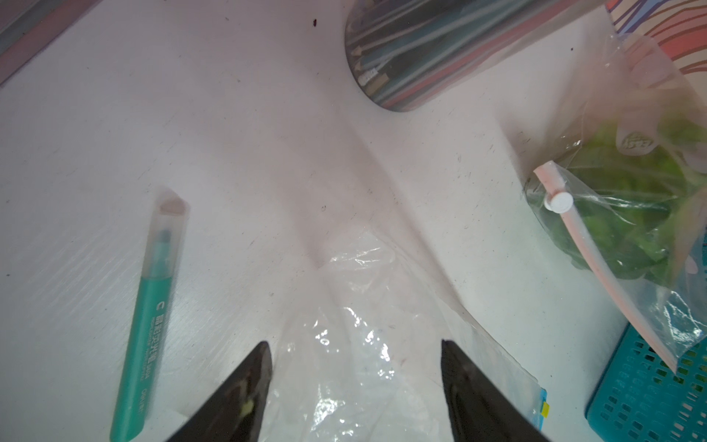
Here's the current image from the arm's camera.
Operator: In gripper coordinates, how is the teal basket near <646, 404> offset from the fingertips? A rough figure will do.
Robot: right: 34 cm, down: 22 cm, forward: 10 cm
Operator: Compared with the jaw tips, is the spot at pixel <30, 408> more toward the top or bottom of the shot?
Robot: bottom
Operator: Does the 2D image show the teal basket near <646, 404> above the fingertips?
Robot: no
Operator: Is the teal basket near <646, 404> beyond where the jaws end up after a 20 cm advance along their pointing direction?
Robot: no
